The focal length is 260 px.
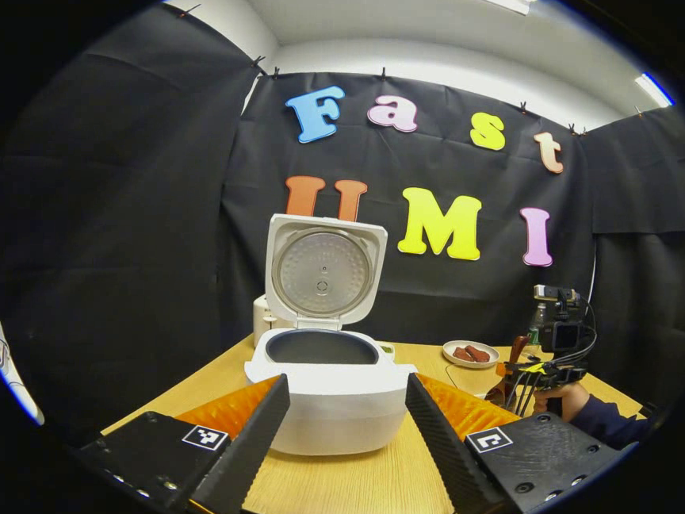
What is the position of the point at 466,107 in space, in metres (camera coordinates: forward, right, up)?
(0.954, 0.603, 0.875)

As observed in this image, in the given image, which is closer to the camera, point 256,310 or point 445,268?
point 256,310

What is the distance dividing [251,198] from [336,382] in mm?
949

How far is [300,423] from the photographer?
0.732 feet

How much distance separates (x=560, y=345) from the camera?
243mm

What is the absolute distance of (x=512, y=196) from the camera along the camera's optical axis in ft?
3.066

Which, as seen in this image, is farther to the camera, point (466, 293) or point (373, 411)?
point (466, 293)

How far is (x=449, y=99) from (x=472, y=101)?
0.439 feet

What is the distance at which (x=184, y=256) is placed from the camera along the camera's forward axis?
0.827 meters

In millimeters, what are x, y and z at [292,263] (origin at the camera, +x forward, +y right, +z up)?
(482, -97, -14)

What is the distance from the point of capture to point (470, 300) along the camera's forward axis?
0.929 m

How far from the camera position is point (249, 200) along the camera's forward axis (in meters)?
0.996

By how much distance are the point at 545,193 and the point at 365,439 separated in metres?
1.335

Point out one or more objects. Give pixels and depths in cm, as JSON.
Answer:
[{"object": "white rice cooker", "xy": [336, 395], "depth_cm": 22.3}, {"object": "spoon", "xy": [509, 378], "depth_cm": 32.0}]

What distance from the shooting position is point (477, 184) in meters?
0.952

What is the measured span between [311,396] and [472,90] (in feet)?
5.190

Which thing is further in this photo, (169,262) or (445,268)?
(445,268)

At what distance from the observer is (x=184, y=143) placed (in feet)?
2.398
